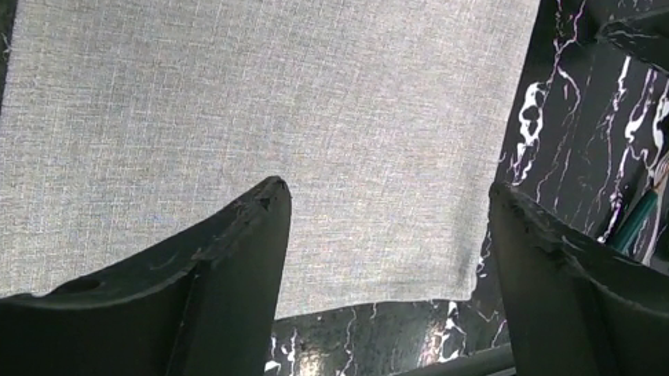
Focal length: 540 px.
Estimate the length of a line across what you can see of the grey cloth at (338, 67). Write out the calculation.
True size ~ 25.2 cm
Opposite edges: (15, 22), (515, 93)
Size in pixels = sqrt((515 - 15)**2 + (93 - 22)**2) = 505 px
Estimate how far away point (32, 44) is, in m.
0.193
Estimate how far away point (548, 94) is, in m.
0.367
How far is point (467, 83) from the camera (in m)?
0.310
